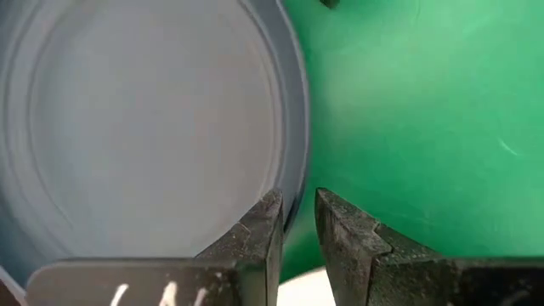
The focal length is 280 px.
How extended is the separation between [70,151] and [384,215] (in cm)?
17.9

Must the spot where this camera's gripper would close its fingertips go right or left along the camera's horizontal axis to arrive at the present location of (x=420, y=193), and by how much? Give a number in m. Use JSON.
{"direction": "right", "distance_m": 0.059}

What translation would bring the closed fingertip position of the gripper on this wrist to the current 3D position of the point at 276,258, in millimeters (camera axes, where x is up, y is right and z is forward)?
(-11, -9, -29)

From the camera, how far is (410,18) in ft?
0.418

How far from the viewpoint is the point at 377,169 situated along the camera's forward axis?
0.441 ft

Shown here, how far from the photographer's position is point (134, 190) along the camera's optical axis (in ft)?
0.506

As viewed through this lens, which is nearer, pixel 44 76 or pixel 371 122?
pixel 371 122

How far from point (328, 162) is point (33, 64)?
178 mm

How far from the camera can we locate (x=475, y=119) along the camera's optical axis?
12.5cm

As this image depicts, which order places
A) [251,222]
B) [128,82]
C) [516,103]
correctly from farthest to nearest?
[128,82]
[516,103]
[251,222]

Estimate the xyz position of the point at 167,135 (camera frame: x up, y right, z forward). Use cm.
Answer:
(1.1, -5.8, 14.8)

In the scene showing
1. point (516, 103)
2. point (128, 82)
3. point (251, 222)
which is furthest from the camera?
point (128, 82)

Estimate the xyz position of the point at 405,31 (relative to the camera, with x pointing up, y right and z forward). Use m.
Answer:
(0.059, 0.062, 0.129)

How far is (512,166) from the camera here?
121 millimetres

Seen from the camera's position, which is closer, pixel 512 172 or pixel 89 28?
pixel 512 172

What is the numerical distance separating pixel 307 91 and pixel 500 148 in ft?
0.297

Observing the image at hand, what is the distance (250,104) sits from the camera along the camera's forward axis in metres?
0.139

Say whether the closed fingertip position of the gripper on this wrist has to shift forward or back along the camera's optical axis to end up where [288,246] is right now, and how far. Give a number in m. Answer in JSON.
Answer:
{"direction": "forward", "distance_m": 0.030}

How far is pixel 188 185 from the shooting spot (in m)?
0.148

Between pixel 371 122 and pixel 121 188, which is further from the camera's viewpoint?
pixel 121 188

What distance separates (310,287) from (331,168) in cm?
5.9

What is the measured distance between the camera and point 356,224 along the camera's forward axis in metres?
0.073

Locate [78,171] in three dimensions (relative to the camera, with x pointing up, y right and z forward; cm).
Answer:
(-0.9, -11.6, 16.1)

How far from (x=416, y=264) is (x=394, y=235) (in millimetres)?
25

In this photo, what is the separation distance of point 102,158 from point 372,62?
156 millimetres

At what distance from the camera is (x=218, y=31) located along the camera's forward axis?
138 mm

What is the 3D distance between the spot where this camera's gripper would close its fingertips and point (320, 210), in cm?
1.7
